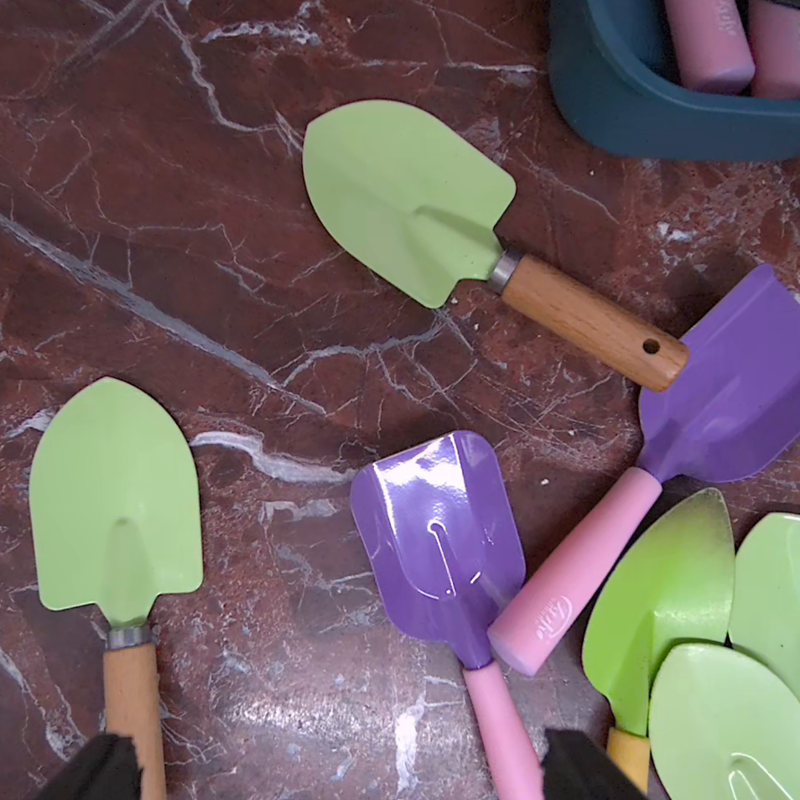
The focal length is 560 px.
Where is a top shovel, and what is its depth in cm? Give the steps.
Pixel: (409, 195)
Opposite edges: (311, 122), (656, 389)
Size in pixels = √((656 − 311)² + (389 − 122)²) = 436 px
True size ≈ 19.1 cm
Distance from the camera = focal length × true size ÷ size in pixels = 560 × 19.1 ÷ 436 = 24.5 cm
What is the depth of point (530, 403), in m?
0.27
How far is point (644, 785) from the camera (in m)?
0.26
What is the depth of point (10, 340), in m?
0.26
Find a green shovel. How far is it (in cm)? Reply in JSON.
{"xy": [113, 489], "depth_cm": 25.9}
